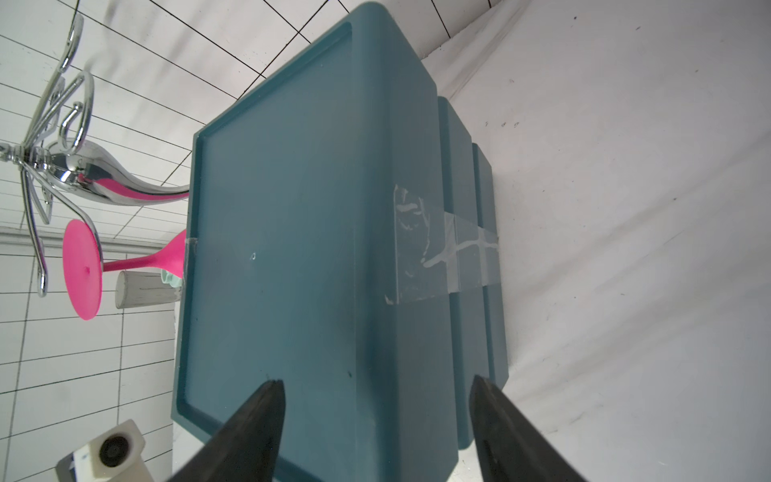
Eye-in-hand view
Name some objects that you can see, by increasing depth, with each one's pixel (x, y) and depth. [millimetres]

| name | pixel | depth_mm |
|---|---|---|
| blue plastic drawer box | [316, 213] | 133 |
| white camera | [114, 455] | 211 |
| pink kitchen utensil | [84, 267] | 220 |

